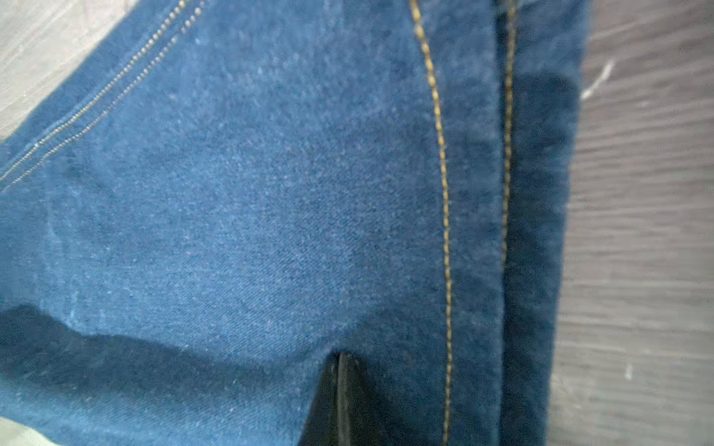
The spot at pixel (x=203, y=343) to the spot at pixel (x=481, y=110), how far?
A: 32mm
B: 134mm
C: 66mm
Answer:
B: 134mm
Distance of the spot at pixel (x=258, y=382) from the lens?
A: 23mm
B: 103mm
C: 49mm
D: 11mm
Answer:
B: 103mm
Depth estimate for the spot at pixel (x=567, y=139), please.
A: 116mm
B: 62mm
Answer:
B: 62mm
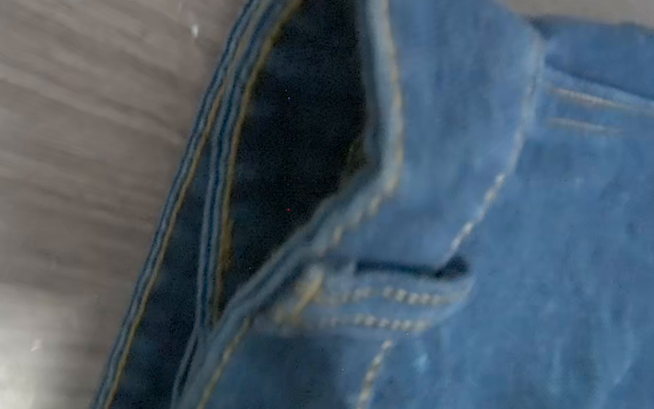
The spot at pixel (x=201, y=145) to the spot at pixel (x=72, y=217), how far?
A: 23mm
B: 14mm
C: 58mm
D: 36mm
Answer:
D: 36mm
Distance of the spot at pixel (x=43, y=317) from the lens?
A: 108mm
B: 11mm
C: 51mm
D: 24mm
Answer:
A: 108mm
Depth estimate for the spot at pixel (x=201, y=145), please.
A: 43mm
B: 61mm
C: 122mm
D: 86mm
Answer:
C: 122mm
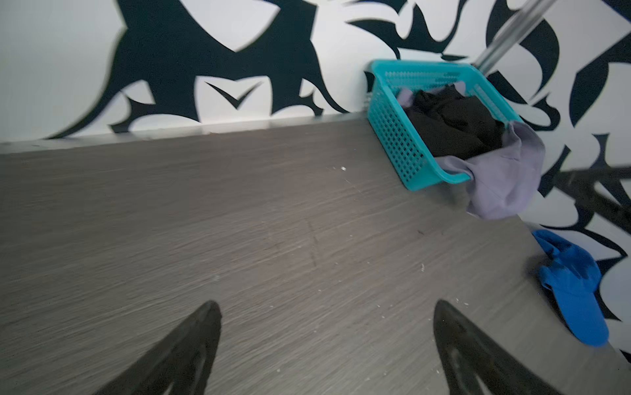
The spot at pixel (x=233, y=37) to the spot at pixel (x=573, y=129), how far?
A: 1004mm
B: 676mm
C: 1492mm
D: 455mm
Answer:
B: 676mm
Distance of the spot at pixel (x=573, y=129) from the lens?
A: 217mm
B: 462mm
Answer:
B: 462mm
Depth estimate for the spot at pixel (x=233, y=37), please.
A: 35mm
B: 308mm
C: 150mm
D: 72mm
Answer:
B: 308mm
